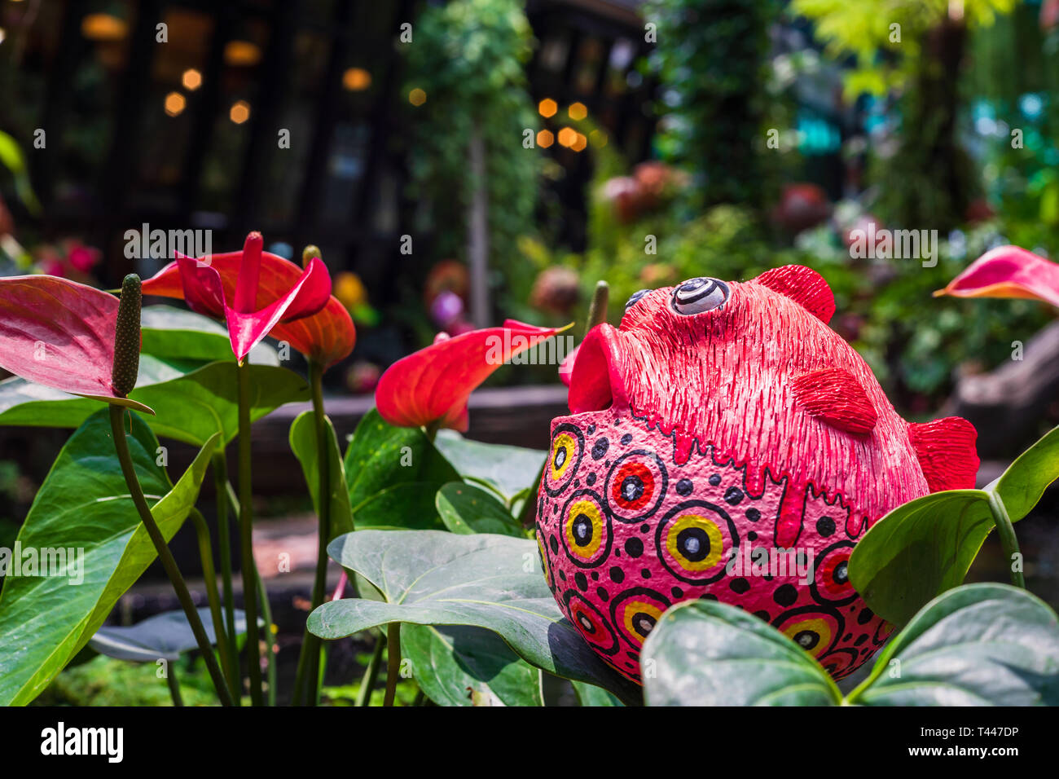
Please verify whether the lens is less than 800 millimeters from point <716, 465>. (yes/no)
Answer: Yes
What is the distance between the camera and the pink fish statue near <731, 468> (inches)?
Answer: 20.9 inches
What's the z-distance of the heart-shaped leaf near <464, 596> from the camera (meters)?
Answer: 0.557 meters
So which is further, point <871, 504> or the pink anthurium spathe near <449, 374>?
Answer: The pink anthurium spathe near <449, 374>
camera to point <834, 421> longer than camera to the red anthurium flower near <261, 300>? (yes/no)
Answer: No
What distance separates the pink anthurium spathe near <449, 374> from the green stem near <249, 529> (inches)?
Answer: 5.5 inches
